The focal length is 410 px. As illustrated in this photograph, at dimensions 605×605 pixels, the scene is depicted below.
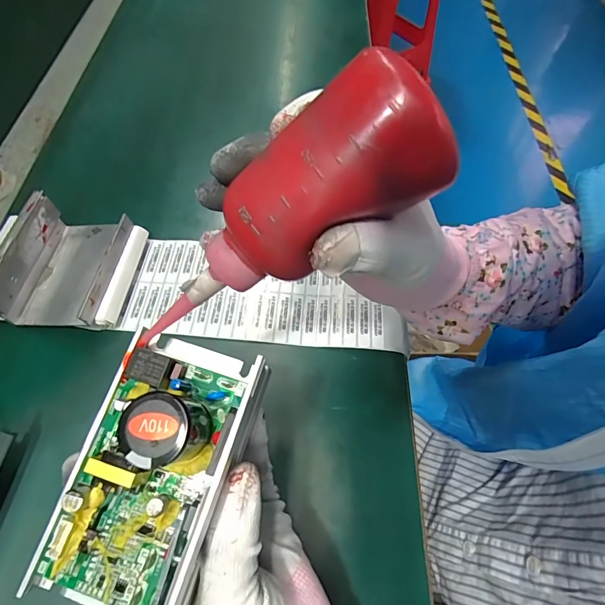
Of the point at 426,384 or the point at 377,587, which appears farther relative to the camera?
the point at 426,384

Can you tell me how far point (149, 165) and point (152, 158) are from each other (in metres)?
0.012

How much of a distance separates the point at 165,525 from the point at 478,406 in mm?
281

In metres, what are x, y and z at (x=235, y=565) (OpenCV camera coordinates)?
(-0.028, 0.110, 0.172)

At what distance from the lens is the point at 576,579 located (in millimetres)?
239

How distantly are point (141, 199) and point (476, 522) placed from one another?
45.5 centimetres

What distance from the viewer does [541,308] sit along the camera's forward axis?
0.316m

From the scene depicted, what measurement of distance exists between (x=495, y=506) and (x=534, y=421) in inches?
4.08

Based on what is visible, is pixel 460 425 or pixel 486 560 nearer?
pixel 486 560

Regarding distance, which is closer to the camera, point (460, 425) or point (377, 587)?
point (377, 587)

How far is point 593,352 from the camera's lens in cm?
23.1

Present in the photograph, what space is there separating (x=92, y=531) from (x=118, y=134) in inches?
18.88

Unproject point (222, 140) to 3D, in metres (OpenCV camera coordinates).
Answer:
(-0.098, -0.199, 0.498)

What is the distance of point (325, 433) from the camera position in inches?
12.65

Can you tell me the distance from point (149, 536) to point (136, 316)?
0.713ft

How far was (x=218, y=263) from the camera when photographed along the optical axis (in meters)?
0.188

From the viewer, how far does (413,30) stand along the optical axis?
2.010 metres

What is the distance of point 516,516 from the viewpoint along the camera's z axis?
31.1 cm

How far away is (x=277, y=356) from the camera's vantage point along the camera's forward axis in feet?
1.147

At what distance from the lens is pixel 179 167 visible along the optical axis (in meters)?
0.477

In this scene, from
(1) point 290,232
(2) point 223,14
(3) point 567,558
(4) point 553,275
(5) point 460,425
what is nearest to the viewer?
(1) point 290,232

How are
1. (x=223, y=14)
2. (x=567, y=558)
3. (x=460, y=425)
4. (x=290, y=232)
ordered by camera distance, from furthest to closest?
(x=223, y=14) → (x=460, y=425) → (x=567, y=558) → (x=290, y=232)

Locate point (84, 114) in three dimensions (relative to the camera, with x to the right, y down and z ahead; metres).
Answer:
(-0.287, -0.248, 0.535)
